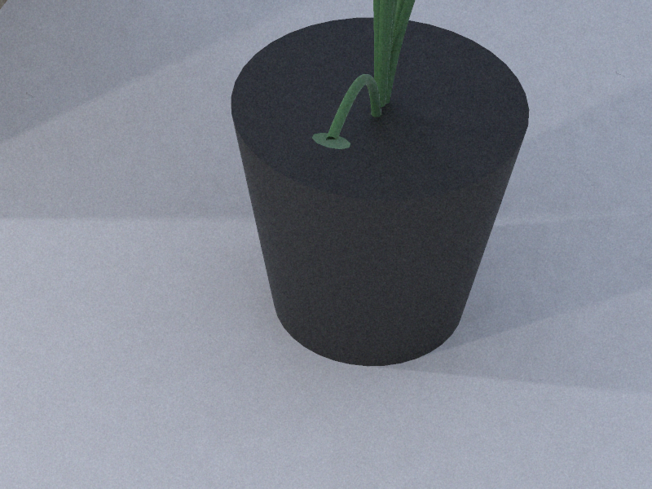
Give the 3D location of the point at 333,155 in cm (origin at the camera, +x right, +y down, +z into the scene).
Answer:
(0.3, -3.6, 74.0)

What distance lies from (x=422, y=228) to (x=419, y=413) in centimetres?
9.3

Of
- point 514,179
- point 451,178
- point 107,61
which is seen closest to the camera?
point 451,178

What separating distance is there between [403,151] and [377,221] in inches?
1.30

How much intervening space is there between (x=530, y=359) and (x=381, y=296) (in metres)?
0.086

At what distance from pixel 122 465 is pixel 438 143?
0.185m

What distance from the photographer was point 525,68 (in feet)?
3.198

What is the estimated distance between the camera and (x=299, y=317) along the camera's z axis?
0.801 m

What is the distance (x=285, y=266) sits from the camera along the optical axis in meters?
0.780

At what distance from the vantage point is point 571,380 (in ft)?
2.643

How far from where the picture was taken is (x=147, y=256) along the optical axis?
0.858 metres

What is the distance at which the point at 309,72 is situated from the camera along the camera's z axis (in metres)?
0.781

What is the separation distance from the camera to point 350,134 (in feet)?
2.463

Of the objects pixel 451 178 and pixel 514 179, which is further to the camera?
pixel 514 179

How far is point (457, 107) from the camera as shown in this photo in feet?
2.512

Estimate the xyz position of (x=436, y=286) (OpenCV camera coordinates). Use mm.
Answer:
(46, 18, 775)

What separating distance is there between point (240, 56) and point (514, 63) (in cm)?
14.5

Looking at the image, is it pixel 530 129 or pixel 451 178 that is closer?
pixel 451 178

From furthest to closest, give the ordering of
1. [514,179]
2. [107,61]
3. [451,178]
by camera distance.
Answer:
[107,61] > [514,179] > [451,178]

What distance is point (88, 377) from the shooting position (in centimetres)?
79.9

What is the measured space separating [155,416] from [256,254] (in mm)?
111

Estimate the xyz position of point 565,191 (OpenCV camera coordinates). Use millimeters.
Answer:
(117, -26, 901)
